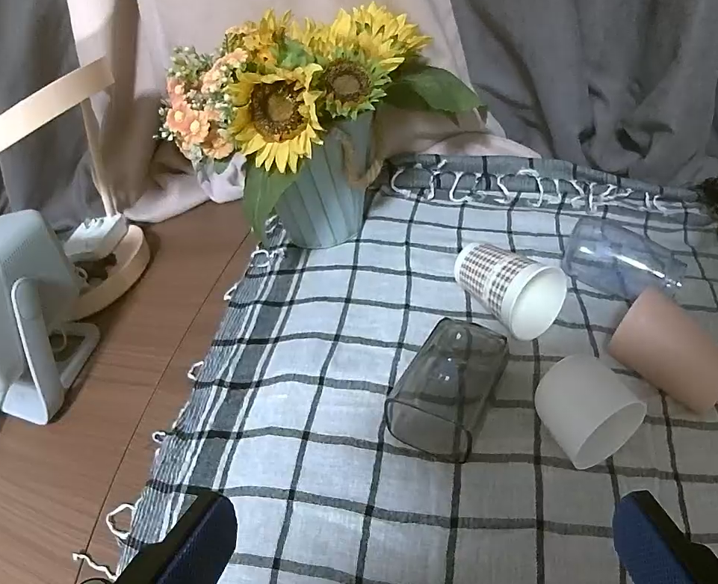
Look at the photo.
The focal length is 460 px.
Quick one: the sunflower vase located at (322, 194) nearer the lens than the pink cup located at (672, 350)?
no
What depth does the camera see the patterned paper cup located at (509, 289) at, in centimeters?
Roughly 37.1 cm from the viewpoint.
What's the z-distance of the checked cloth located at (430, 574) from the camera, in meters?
Roughly 0.252 m from the viewpoint.
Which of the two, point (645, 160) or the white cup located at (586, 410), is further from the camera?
It's point (645, 160).
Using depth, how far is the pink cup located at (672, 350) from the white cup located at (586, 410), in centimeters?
roughly 11.0 cm
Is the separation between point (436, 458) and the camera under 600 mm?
yes
